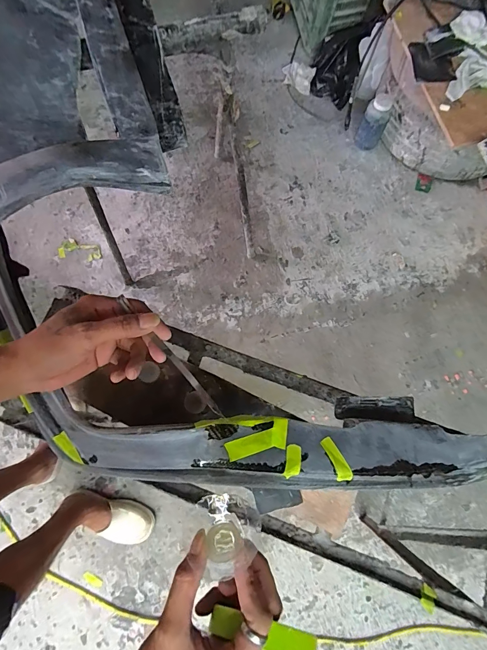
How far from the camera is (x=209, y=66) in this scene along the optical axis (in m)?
1.491

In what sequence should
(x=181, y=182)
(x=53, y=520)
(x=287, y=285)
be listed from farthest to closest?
1. (x=181, y=182)
2. (x=287, y=285)
3. (x=53, y=520)

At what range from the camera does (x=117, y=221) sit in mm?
1302

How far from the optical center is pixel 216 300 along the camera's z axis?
1.187 meters

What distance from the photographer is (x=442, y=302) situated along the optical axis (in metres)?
1.198

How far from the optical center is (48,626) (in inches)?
36.89

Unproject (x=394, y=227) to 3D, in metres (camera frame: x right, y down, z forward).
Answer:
(0.576, -0.371, 1.260)

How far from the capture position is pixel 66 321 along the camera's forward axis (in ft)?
1.005

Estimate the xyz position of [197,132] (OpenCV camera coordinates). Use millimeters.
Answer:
(-194, -815, 1395)

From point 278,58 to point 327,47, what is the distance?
0.240 m

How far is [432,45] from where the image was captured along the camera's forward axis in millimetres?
913

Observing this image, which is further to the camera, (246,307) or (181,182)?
(181,182)

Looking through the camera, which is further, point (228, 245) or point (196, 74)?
point (196, 74)

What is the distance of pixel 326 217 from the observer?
1.280 meters

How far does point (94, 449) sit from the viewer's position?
0.374 m

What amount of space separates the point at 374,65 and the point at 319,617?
6.184 ft

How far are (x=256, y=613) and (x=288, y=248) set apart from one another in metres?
1.134

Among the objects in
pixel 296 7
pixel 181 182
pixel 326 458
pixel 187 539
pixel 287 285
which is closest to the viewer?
pixel 326 458

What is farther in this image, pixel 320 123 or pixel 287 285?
pixel 320 123

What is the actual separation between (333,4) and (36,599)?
2253 millimetres

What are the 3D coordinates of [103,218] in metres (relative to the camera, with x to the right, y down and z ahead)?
(-0.449, -0.340, 1.057)

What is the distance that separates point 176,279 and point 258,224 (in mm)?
378

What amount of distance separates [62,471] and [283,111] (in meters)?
1.608
